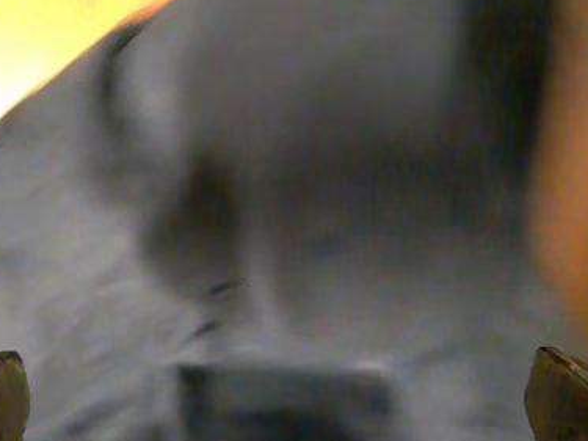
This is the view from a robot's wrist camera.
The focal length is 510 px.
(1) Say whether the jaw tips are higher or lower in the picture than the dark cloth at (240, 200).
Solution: lower
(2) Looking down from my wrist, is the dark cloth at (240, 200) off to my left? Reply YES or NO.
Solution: YES
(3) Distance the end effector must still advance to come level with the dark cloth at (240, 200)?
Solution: about 0.106m
